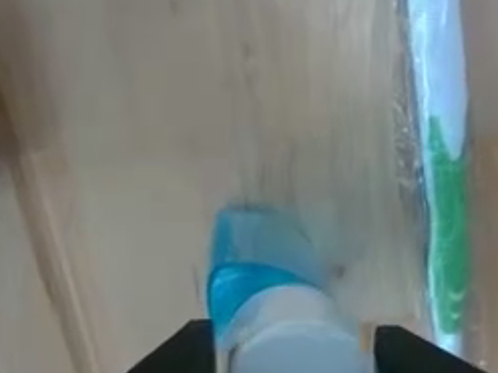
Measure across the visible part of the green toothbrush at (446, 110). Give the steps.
Physical size ≈ 1.3 cm
Edge pixels: (416, 113), (466, 109)
Size in pixels = sqrt((466 - 416)^2 + (113 - 109)^2) = 50 px
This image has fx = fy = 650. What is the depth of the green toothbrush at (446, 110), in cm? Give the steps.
Depth = focal length * physical size / size in pixels = 650 * 1.3 / 50 = 16.9 cm
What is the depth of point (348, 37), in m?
0.17
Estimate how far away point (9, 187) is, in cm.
18.2
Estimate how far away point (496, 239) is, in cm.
17.8
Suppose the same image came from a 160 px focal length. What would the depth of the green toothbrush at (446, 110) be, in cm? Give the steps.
Depth = focal length * physical size / size in pixels = 160 * 1.3 / 50 = 4.2 cm
